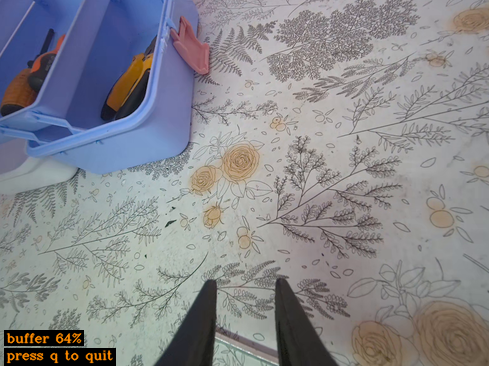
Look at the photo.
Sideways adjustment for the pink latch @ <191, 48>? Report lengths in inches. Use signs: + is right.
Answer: -2.5
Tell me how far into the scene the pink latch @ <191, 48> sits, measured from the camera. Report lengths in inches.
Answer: 10.5
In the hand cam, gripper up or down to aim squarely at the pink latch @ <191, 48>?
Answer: up
